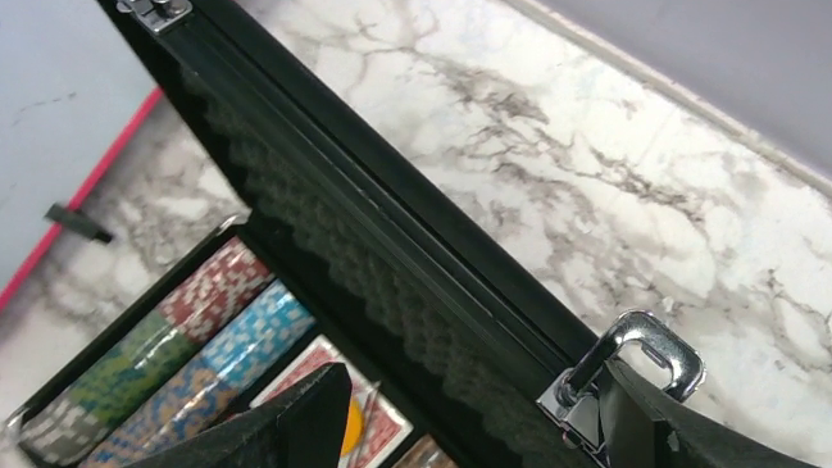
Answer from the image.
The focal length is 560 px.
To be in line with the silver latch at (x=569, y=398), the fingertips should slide 0.025 metres right.
